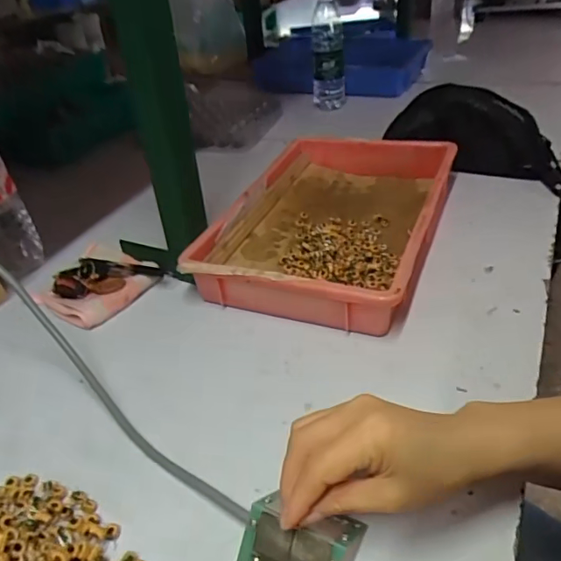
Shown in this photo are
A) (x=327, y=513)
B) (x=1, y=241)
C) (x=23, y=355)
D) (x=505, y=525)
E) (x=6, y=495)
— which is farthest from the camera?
(x=1, y=241)

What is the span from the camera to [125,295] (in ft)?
1.908

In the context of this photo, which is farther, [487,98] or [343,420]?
[487,98]

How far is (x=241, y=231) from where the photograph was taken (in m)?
0.638

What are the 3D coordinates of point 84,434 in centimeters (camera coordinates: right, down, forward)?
(-17.8, 13.9, 43.0)

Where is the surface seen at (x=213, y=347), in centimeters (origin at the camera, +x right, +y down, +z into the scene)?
(-7.1, 7.1, 50.7)

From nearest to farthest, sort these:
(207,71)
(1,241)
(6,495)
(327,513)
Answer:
(327,513) < (6,495) < (1,241) < (207,71)

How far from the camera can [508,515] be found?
340 millimetres

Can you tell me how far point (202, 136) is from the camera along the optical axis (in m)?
0.978

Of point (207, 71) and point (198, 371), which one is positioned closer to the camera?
point (198, 371)

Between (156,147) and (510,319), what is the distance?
1.389 feet

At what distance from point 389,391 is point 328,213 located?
0.325 m

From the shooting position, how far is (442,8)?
1.841 m

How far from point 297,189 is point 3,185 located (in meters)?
0.398

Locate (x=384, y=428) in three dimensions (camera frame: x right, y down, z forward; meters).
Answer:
(0.060, 0.086, 0.281)

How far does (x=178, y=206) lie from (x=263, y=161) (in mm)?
439

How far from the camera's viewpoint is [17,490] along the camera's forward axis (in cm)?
38.7

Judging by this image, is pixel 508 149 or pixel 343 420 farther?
pixel 508 149

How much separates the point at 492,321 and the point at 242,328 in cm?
26.0

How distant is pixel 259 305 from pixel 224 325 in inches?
1.76

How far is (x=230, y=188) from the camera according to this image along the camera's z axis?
100.0cm

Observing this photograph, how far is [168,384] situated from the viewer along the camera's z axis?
1.552 ft

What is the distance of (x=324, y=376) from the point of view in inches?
18.28
